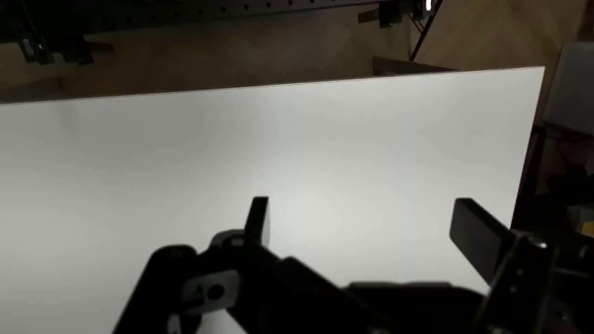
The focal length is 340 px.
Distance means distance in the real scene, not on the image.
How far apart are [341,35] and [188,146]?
1.045 metres

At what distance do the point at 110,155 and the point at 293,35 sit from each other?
100.9 centimetres

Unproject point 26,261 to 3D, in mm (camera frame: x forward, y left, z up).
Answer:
(580, 464, -159)

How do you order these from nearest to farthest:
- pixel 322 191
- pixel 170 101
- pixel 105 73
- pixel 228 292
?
pixel 228 292, pixel 170 101, pixel 322 191, pixel 105 73

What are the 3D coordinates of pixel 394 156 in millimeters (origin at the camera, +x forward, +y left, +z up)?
(641, -179, 24)

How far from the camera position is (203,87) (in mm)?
1372

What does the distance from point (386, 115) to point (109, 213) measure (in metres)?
0.506

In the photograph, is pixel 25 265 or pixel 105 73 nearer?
pixel 25 265

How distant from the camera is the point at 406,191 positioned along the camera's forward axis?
0.676 m

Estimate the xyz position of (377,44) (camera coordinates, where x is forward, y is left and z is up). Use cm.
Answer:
(144.2, -33.4, 52.7)

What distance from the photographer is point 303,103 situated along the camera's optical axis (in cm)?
57.1

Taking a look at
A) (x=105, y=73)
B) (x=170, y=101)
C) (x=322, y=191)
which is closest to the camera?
(x=170, y=101)

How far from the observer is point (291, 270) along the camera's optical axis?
94 millimetres

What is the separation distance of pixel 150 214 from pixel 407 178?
47.9 cm

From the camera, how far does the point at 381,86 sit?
58.7cm

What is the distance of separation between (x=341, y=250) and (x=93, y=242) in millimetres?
458

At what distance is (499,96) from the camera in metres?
0.636

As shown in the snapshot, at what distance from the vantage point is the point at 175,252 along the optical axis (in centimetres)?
10.7

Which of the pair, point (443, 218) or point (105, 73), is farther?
point (105, 73)

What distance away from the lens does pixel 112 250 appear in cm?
60.1

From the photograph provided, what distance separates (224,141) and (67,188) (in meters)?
0.261

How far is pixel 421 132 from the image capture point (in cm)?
63.3

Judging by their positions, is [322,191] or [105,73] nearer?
[322,191]
